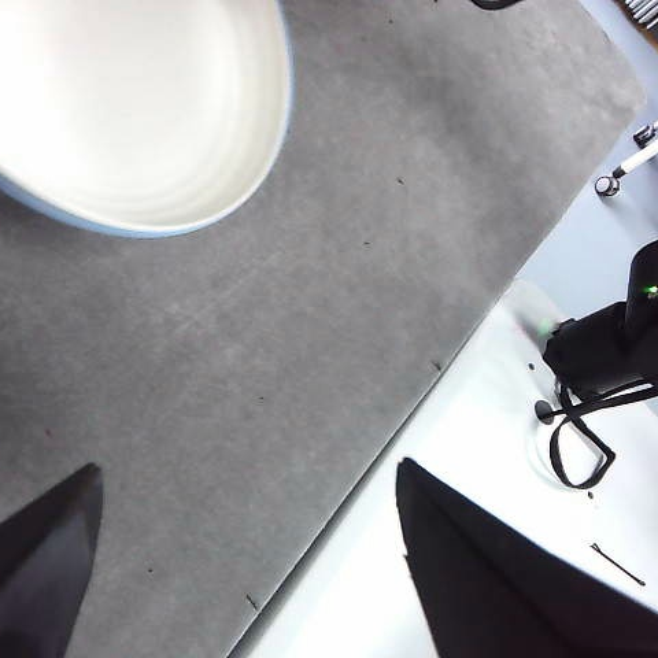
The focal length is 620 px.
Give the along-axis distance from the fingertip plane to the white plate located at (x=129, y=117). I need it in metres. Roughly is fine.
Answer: approximately 0.28 metres
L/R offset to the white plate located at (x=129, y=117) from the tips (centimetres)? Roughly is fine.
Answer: 7 centimetres left
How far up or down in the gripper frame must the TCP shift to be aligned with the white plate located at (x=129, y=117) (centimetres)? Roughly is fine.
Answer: 6 centimetres up
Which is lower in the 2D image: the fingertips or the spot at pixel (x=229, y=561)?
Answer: the spot at pixel (x=229, y=561)
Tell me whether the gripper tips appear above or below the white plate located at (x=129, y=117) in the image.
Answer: below
